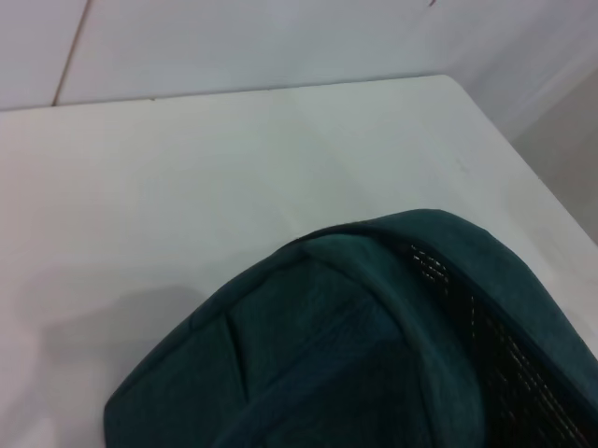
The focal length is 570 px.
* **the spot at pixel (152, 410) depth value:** 27.4 cm
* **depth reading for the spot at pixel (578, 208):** 163.9 cm
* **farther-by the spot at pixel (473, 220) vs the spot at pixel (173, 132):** 17.7 cm
